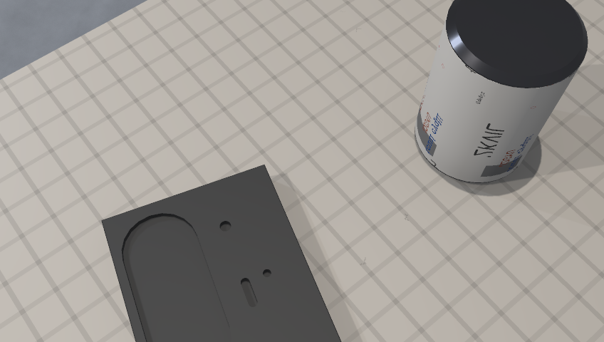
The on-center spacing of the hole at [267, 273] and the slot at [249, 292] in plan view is 0.015 m.
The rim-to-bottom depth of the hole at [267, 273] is 0.004 m.
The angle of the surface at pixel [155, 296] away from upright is 90°.
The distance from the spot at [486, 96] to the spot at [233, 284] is 0.171 m.
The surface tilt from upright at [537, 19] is 90°.
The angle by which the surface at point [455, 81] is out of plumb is 0°.
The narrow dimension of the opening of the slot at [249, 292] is 0.005 m.
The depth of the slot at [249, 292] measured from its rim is 0.005 m.
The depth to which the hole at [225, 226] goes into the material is 0.004 m.
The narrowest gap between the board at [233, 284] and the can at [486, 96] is 0.100 m.
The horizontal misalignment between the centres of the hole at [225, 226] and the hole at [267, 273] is 0.038 m.
